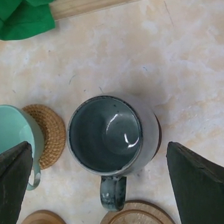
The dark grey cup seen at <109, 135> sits 17.6 centimetres from the gripper's fingertips.
